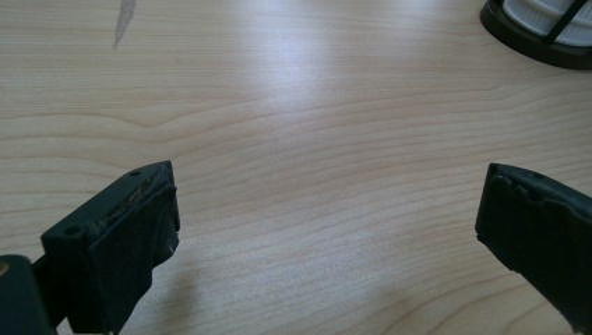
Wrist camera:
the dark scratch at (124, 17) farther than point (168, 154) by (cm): 6.0
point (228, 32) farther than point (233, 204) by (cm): 7.6
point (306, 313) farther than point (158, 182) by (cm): 2.5
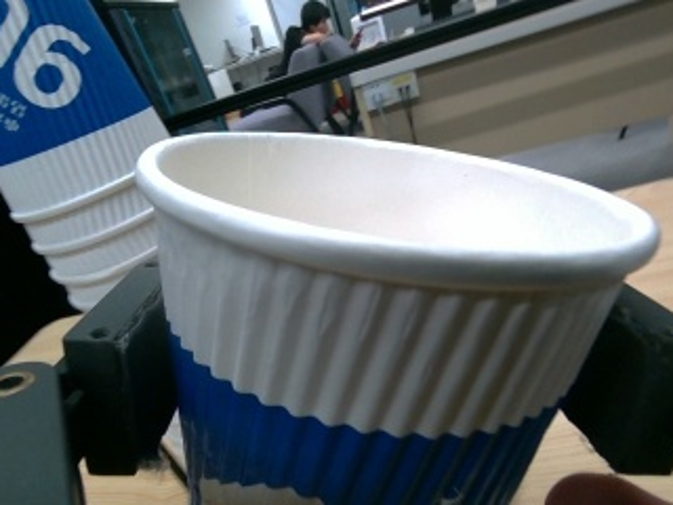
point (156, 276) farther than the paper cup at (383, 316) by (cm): 3.4
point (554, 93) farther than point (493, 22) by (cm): 40.4
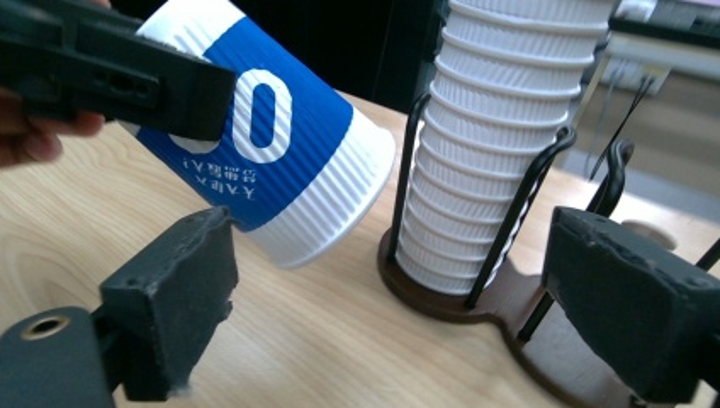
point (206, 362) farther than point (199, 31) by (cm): 9.2
